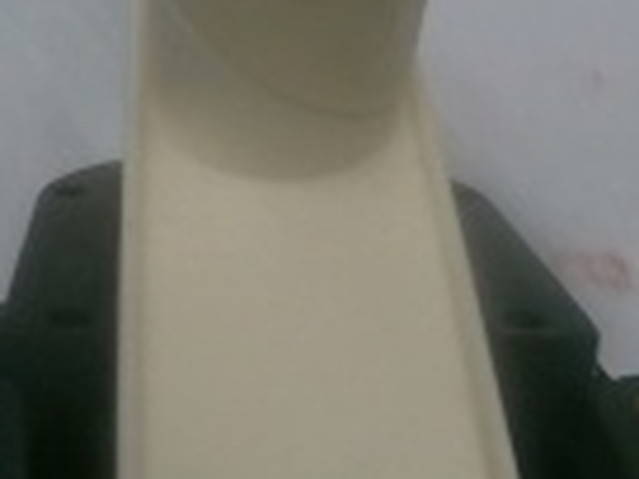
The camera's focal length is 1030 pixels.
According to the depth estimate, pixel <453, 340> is 83 millimetres from the camera.
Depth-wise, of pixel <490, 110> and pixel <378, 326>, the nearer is pixel <378, 326>.
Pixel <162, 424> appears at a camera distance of 76 millimetres.
